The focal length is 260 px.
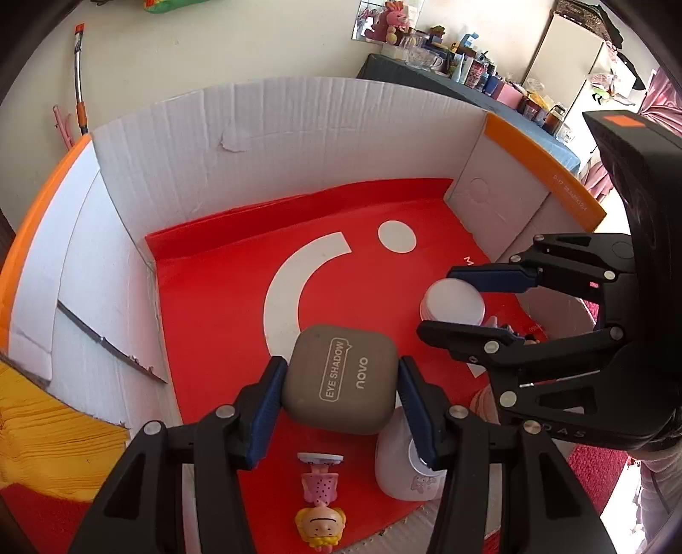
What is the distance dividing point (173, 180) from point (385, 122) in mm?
138

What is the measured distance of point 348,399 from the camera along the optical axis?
0.097 m

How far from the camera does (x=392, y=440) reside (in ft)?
0.343

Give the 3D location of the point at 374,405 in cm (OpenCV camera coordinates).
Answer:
(1.3, 4.3, 9.6)

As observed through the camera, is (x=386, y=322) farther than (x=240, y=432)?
Yes

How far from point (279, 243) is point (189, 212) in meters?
0.066

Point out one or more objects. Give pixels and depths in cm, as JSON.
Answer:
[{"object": "white bottle", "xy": [405, 465], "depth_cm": 9.6}, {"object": "eyeshadow case", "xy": [340, 378], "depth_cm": 10.3}, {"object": "pink figurine", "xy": [320, 499], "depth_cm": 8.9}, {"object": "box", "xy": [273, 141], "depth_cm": 12.9}]

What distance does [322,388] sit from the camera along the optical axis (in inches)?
3.92

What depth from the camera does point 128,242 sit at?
115 mm

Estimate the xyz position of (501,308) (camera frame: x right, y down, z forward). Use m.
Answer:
(0.128, 0.010, 0.182)

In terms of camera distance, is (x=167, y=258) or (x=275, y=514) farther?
(x=167, y=258)

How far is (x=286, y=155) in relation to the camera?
0.140 metres

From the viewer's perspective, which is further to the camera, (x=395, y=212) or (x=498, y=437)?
(x=395, y=212)

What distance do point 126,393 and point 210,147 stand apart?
0.128 m

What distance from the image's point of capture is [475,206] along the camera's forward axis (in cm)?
21.2

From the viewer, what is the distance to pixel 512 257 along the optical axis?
13.5 centimetres

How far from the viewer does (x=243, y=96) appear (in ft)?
0.323

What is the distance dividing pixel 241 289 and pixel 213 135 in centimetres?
9.4
